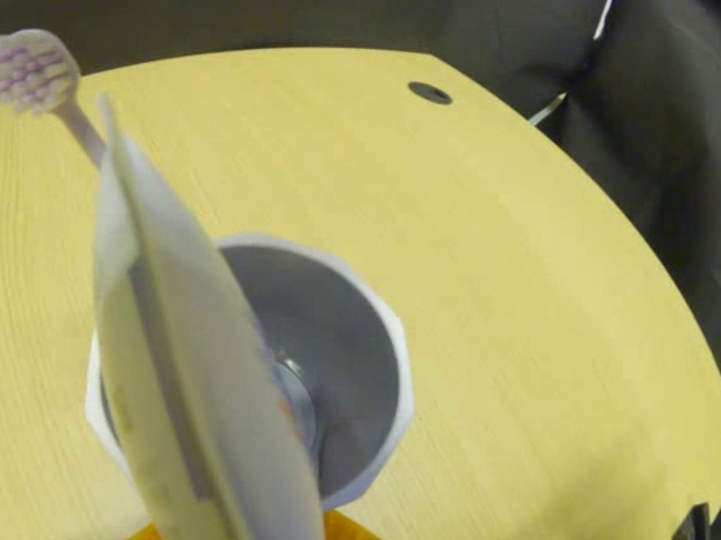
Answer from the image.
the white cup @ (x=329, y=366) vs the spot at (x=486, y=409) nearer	the white cup @ (x=329, y=366)
